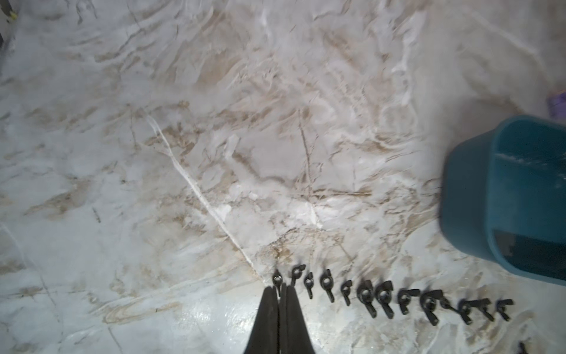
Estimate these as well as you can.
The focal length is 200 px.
Between the surface at (x=467, y=121) and the surface at (x=177, y=26), the nearer to the camera turns out to be the surface at (x=177, y=26).
The distance from the camera to the laid-out wing nuts at pixel (x=403, y=302) is 9.8in.
From the viewpoint of this photo, the surface at (x=174, y=17) is 9.8in away.
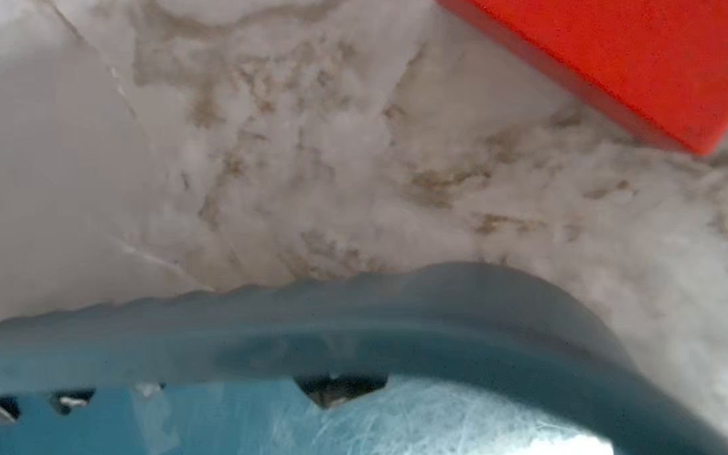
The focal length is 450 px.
Between the surface at (x=517, y=244) and the surface at (x=251, y=273), the nearer to the camera turns out to be the surface at (x=517, y=244).
The distance from the camera to the surface at (x=224, y=429) is 5.4in.
From the viewpoint of this photo, the surface at (x=441, y=144) is 4.1in away.
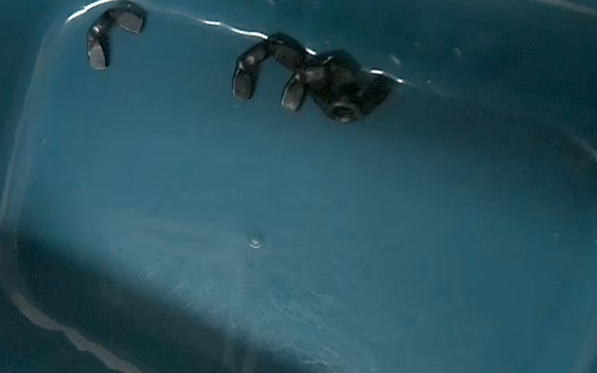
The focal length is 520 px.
The distance from the camera to the lone wing nut at pixel (x=100, y=53) is 7.7in.
From the viewpoint of this photo, the surface at (x=355, y=358) is 7.4in away.
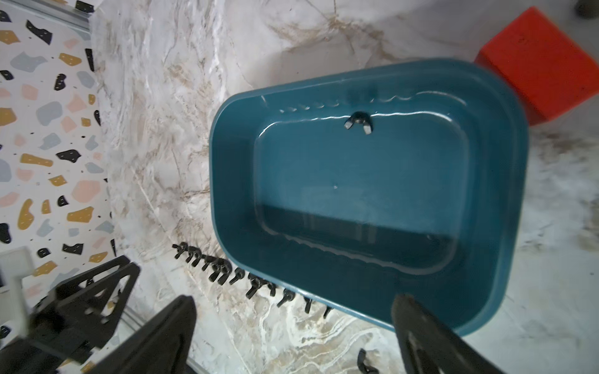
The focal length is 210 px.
The distance from the camera to the red block at pixel (x=538, y=64) is 4.8in.
From the viewpoint of this photo, the storage box at pixel (x=356, y=194) is 8.3in away.
